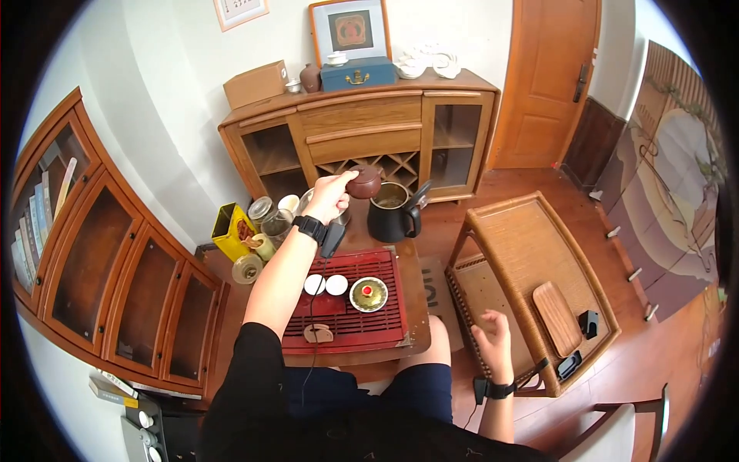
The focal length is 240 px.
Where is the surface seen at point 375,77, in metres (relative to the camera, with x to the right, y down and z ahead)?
(0.019, -0.686, 0.874)

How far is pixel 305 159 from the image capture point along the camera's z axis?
3.794 feet

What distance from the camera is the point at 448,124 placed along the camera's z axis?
1.616m

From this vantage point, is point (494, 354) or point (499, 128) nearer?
point (494, 354)

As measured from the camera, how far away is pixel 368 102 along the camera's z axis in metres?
0.970

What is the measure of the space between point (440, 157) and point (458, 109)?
487mm

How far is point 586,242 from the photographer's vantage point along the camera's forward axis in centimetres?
152.1

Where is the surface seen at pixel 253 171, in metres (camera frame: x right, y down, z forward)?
(-0.642, -0.340, 1.139)

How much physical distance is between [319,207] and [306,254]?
0.325 ft

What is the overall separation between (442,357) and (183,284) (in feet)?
4.256

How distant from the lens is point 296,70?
1.004 meters

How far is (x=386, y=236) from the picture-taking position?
0.735 meters

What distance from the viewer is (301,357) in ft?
1.631

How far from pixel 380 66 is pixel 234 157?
84.3 cm

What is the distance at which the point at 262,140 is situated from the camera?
135.4 cm

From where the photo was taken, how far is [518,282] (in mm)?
619

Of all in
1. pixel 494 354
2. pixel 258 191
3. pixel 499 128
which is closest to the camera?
pixel 494 354

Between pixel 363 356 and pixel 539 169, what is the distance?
224.1cm

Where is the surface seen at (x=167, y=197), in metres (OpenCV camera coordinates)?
(-1.143, -0.206, 0.943)

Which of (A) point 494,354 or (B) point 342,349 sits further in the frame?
(B) point 342,349

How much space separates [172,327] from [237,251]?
2.542 ft

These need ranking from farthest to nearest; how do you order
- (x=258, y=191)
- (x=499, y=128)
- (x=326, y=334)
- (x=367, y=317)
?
1. (x=499, y=128)
2. (x=258, y=191)
3. (x=367, y=317)
4. (x=326, y=334)

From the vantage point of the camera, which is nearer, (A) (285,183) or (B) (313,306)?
(B) (313,306)
